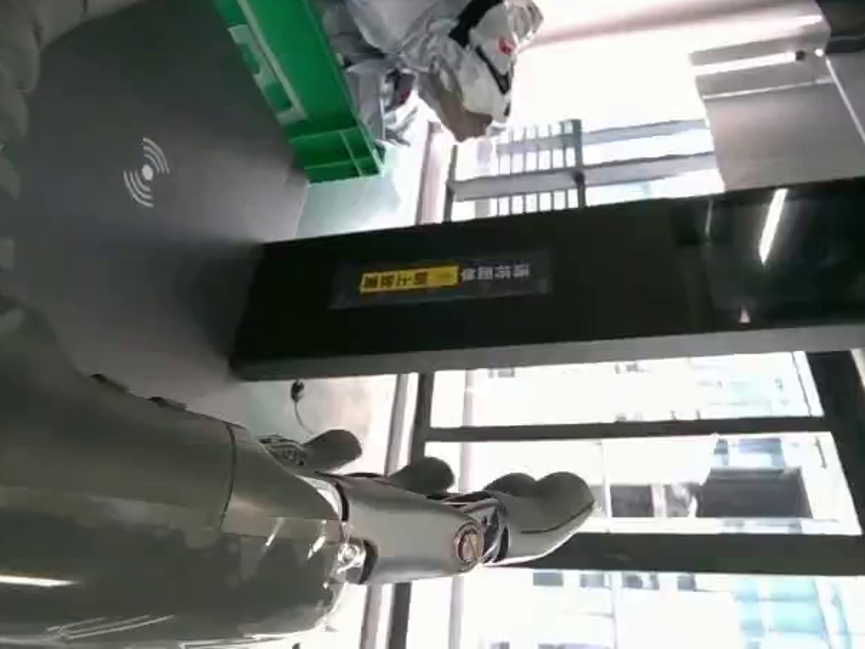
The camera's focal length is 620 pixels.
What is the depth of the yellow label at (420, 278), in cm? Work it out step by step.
Actual span ≈ 9.5 cm
Edge pixels: (359, 283), (459, 275)
Apparent span = √((459 − 359)² + (283 − 275)²) = 100 px
Depth = focal length × actual span ÷ apparent span = 620 × 9.5 ÷ 100 = 58.9 cm
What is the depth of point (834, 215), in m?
0.502
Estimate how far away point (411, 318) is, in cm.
55.1
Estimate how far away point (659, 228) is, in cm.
53.6
